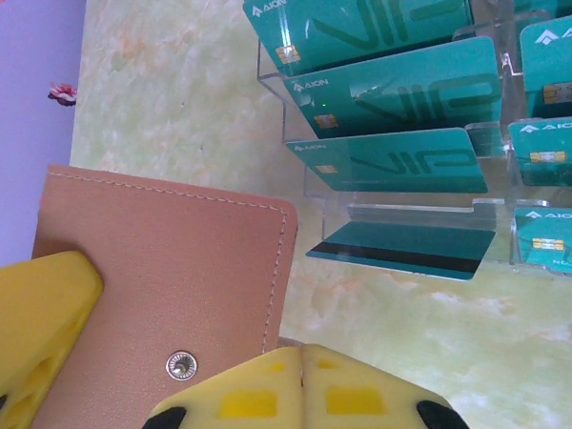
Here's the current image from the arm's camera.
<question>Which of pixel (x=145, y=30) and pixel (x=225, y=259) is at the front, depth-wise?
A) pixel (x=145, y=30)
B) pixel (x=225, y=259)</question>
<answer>B)</answer>
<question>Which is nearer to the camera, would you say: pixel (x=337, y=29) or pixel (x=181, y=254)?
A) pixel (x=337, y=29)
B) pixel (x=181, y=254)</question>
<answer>B)</answer>
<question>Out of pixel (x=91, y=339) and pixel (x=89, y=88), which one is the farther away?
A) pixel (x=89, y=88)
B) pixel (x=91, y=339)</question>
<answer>A)</answer>
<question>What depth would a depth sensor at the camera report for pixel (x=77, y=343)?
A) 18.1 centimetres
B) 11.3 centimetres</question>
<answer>B)</answer>
